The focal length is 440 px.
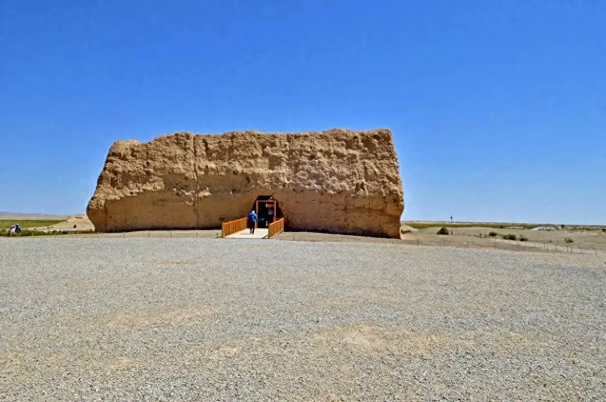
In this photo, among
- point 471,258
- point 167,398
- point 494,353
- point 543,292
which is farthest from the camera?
point 471,258

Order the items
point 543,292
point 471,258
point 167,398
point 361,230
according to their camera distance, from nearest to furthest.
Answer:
point 167,398 < point 543,292 < point 471,258 < point 361,230

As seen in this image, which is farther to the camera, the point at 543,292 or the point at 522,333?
the point at 543,292

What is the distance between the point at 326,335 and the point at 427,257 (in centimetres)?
929

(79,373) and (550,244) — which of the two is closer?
(79,373)

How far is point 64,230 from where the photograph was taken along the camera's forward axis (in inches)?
1203

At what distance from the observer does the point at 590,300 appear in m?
8.64

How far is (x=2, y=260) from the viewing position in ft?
38.9

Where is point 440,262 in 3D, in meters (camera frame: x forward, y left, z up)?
(13.21, -4.13, -1.86)

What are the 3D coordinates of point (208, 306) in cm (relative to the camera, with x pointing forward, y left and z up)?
(723, 156, -173)

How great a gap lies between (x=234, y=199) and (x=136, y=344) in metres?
20.3

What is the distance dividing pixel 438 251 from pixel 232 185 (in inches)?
531

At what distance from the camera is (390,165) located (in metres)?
25.5

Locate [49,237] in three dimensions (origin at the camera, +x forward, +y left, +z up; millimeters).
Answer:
(20156, 11628, -1658)

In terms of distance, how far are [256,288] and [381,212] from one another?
674 inches

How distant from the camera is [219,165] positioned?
2603 centimetres

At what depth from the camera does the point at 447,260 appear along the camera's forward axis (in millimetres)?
13727

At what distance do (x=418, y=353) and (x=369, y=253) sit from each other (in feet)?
30.6

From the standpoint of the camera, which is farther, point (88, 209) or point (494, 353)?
point (88, 209)

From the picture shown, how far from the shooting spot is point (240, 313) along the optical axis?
22.6 feet

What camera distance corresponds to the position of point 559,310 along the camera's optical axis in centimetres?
773

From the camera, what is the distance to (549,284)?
1030 cm

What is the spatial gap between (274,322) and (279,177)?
19.5 meters
